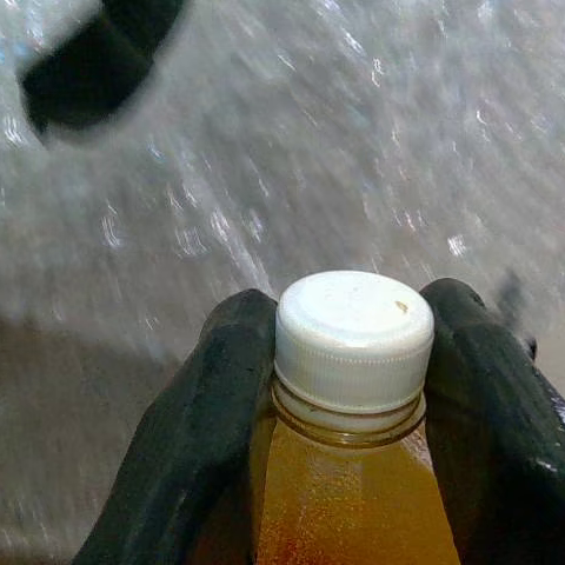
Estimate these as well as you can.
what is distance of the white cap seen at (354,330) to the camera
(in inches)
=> about 2.9 inches
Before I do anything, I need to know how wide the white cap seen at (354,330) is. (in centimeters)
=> about 2.5 centimeters
